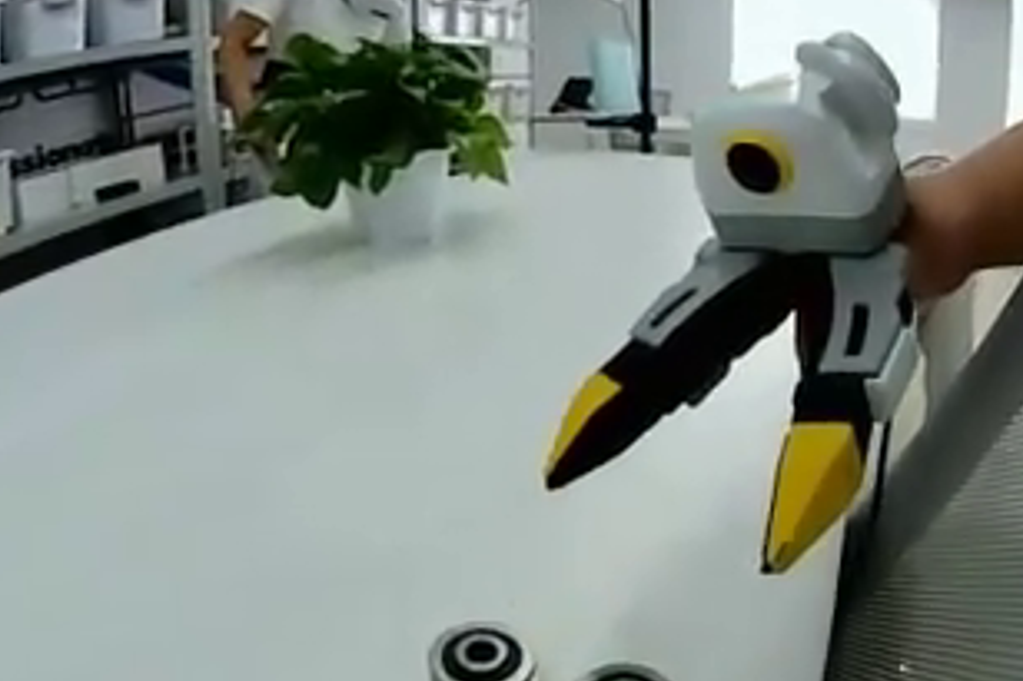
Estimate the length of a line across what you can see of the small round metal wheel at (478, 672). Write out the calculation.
True size ~ 3.9 cm
Edge pixels: (433, 672), (536, 672)
Size in the image = 536 - 433 = 103 px
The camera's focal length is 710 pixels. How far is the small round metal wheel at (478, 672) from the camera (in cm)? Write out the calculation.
Depth = focal length * true size / size in the image = 710 * 3.9 / 103 = 26.9 cm
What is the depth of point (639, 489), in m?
0.394
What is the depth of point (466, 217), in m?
1.044
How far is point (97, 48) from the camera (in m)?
1.652
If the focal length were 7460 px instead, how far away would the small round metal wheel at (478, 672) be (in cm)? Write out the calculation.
Depth = focal length * true size / size in the image = 7460 * 3.9 / 103 = 282.5 cm
